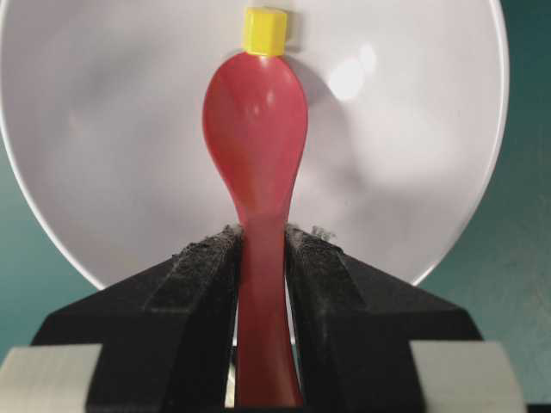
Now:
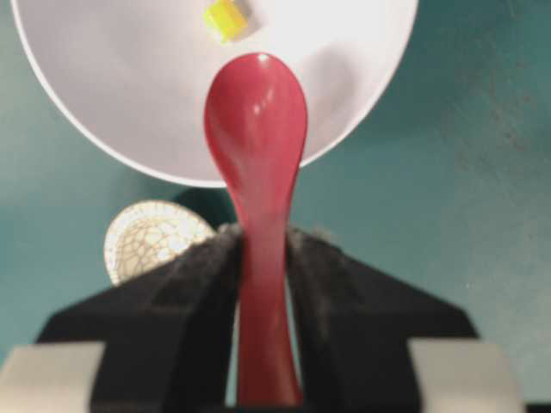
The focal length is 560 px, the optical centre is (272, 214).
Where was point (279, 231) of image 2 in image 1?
moved
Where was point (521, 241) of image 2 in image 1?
out of view
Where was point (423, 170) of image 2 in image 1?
[484, 327]
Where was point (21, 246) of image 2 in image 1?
hidden
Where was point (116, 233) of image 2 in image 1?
hidden
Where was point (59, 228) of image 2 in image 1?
hidden
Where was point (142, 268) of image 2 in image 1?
hidden
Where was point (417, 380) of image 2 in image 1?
on the gripper
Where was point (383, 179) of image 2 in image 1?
hidden
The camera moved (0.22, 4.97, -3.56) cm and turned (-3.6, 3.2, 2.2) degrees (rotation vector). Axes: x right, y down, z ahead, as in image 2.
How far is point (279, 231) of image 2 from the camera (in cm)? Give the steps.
Same point in image 1: it moved, so can't triangulate
Estimated depth ≈ 16.3 cm
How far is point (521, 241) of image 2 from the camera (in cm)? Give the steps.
Same point in image 1: out of view, so can't triangulate
Estimated depth ≈ 27.4 cm
